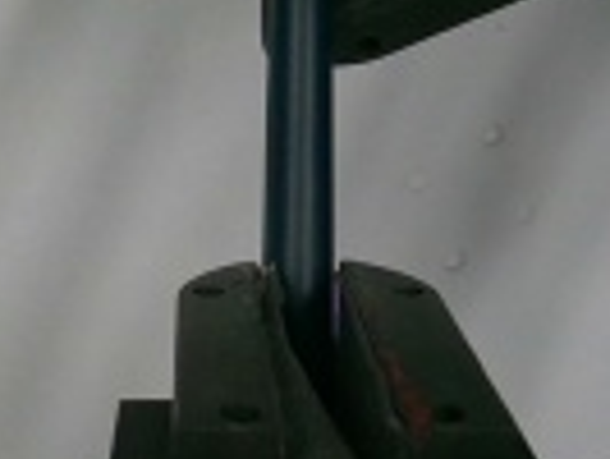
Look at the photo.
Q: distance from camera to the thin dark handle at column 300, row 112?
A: ~3.5 inches.
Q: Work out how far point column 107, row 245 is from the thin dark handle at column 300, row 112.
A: ~3.6 inches.
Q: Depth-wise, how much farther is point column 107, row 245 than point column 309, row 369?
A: ~3.3 inches.
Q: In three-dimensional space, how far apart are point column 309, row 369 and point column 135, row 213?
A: ~3.5 inches.
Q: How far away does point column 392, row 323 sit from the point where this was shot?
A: ~3.5 inches.
